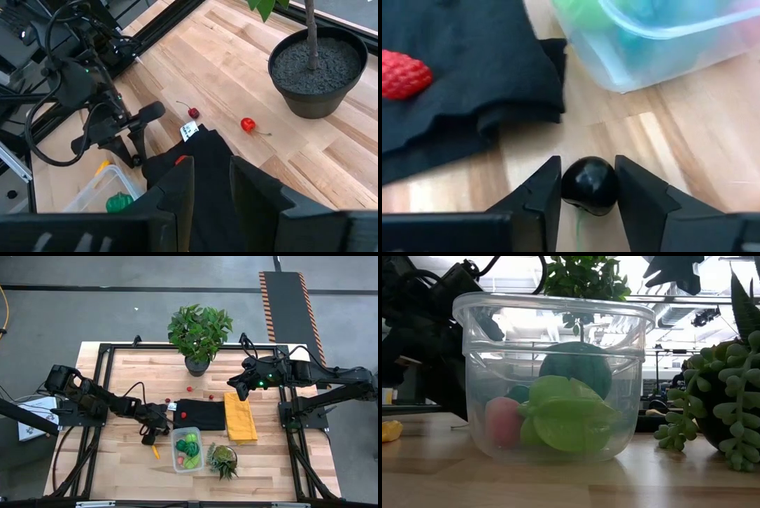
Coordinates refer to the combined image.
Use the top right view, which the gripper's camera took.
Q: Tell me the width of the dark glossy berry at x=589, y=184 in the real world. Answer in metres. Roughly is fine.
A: Probably around 0.02m.
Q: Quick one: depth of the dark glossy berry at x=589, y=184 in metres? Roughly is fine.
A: 0.09m from the camera.
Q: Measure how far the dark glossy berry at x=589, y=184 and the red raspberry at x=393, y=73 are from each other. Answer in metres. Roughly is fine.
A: Looks like 0.10m.
